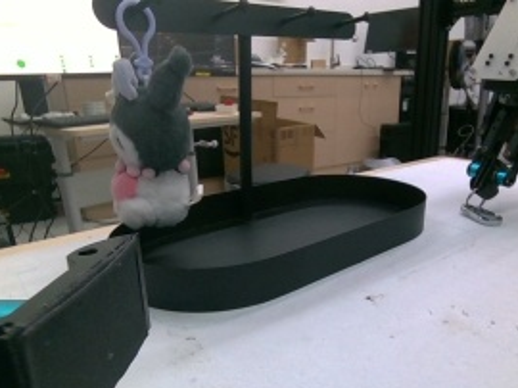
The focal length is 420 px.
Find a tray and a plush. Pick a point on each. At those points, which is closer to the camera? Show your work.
Tray: at (271, 235), depth ≈ 38.4 cm
Plush: at (154, 193), depth ≈ 30.2 cm
Compare the depths: 30.2 < 38.4
Closer: plush
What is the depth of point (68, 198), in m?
1.635
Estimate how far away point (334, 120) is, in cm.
320.3
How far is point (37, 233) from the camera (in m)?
2.349
